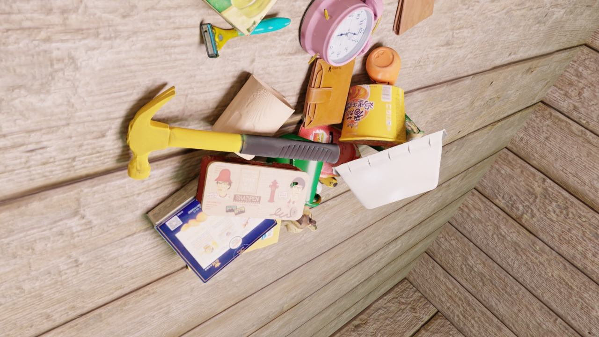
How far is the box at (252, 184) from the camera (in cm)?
70.1
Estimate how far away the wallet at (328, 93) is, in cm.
77.8
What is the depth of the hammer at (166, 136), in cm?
60.6
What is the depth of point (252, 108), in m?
0.633
